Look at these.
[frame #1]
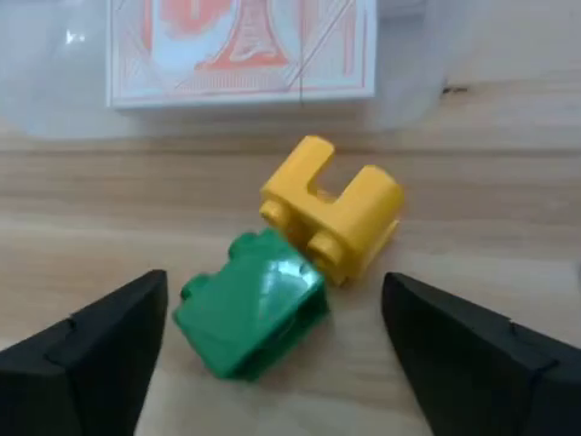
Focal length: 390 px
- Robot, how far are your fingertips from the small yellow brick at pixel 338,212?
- The small yellow brick at pixel 338,212 is located 0.029 m from the end effector's fingertips.
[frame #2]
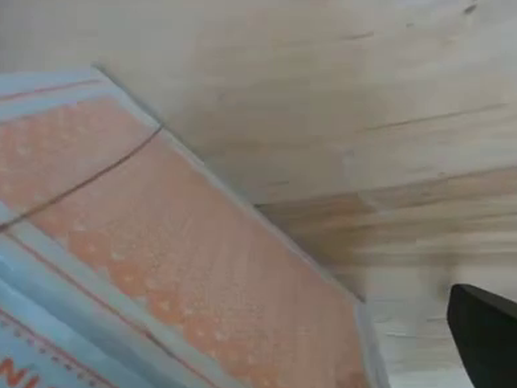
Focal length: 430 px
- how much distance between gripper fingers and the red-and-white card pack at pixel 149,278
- From the fingertips, the distance to the red-and-white card pack at pixel 149,278 comes to 0.056 m.
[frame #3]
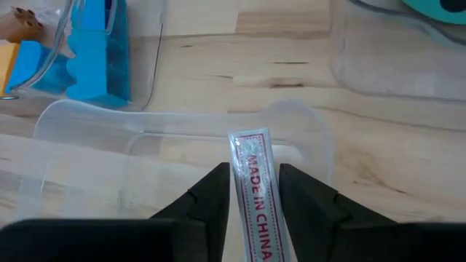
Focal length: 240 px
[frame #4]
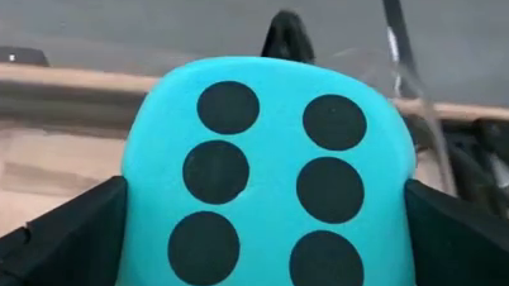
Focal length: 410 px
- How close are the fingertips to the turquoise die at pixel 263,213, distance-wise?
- Distance from the fingertips to the turquoise die at pixel 263,213: 0.012 m.
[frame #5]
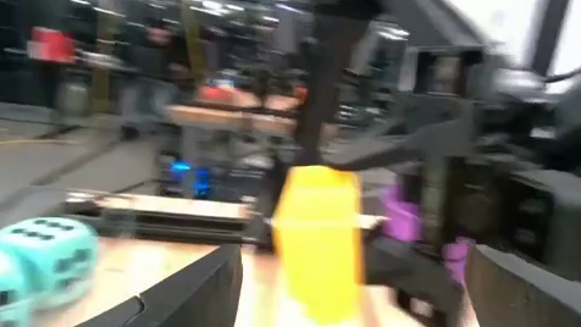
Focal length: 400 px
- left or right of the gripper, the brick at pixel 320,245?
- To reach the brick at pixel 320,245, the hand has to go left.
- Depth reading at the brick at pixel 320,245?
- The camera is separated from the brick at pixel 320,245 by 0.158 m.
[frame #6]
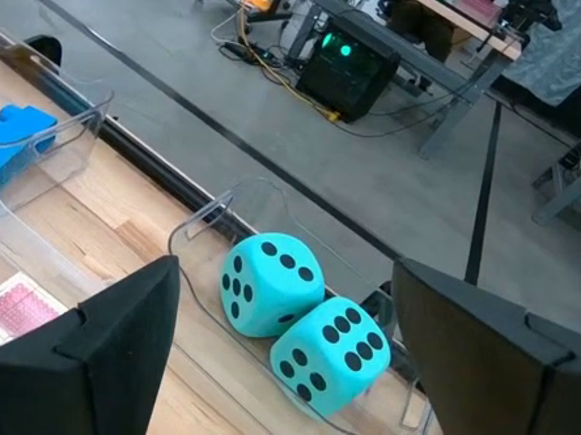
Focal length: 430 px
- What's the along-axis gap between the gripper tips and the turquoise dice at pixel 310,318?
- The approach-axis offset between the TCP and the turquoise dice at pixel 310,318 is 0.226 m.
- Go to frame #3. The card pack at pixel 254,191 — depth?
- The image puts the card pack at pixel 254,191 at a depth of 0.099 m.
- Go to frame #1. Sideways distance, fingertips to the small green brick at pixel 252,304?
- Relative to the jaws, the side-to-side position of the small green brick at pixel 252,304 is 0.008 m to the left.
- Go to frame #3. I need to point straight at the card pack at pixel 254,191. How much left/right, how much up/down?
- To line the gripper up with the card pack at pixel 254,191, it should move 0.001 m to the left and 0.002 m down.
